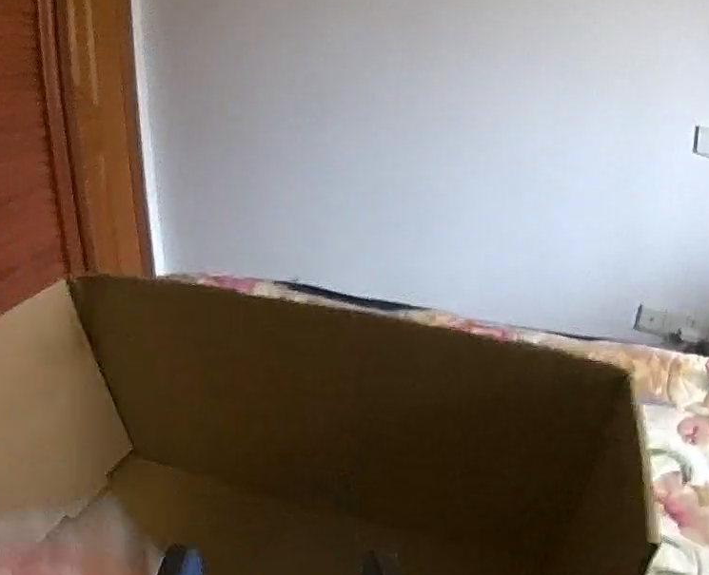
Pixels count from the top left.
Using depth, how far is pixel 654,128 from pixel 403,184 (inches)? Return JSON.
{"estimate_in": 32.0}
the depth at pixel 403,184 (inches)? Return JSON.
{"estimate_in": 73.0}
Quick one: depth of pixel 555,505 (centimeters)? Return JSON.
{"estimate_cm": 25.6}
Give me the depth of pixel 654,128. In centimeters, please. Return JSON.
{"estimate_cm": 153.6}
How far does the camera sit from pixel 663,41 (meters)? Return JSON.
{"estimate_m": 1.437}
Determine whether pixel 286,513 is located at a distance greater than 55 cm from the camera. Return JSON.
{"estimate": false}
